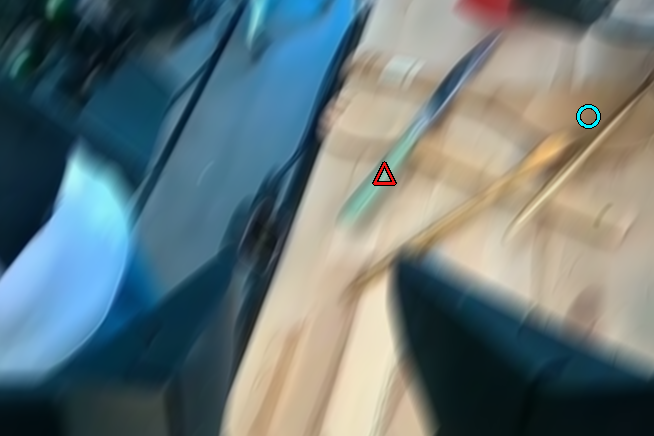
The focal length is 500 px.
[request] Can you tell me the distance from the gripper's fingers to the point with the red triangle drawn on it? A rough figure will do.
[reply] 341 millimetres.
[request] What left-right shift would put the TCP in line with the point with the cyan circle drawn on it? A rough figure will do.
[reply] 226 millimetres right.
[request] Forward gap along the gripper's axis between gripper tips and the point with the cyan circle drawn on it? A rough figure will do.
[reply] 271 millimetres.
